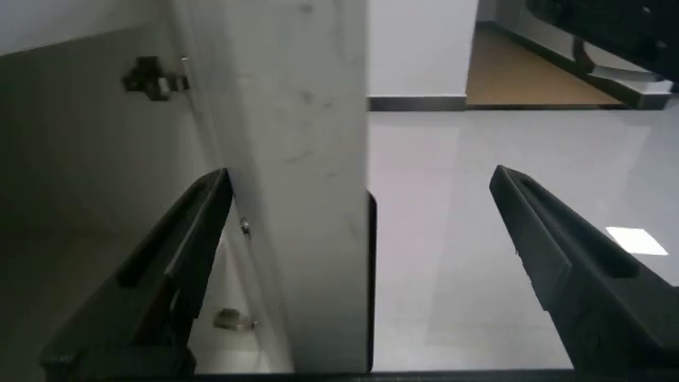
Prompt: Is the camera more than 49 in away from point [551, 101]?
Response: yep

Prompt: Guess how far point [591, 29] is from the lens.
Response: roughly 0.160 m

